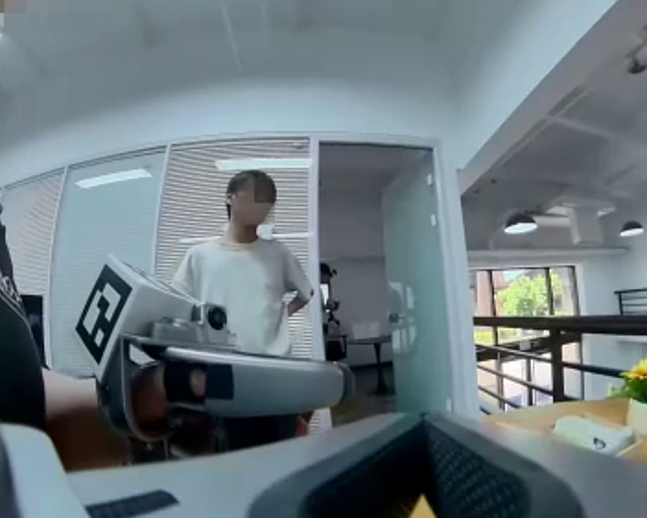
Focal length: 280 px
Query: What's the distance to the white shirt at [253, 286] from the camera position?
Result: 1054 millimeters
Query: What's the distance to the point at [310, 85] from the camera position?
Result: 2010 millimeters
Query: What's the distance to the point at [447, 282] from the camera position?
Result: 1723 millimeters
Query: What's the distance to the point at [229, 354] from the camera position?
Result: 149 millimeters
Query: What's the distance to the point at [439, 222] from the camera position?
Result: 1815 millimeters
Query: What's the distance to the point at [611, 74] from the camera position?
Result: 1592 millimeters
